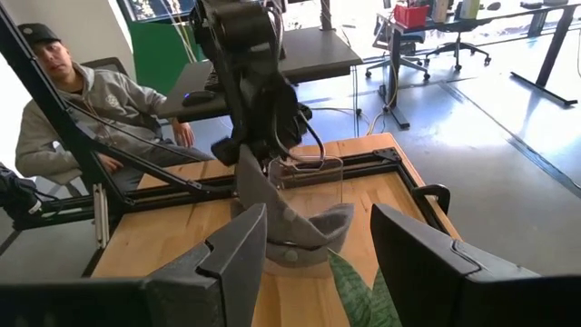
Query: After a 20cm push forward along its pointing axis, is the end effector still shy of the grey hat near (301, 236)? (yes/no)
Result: Yes
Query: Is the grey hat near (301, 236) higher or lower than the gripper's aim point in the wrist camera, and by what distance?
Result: Down: 19.0cm
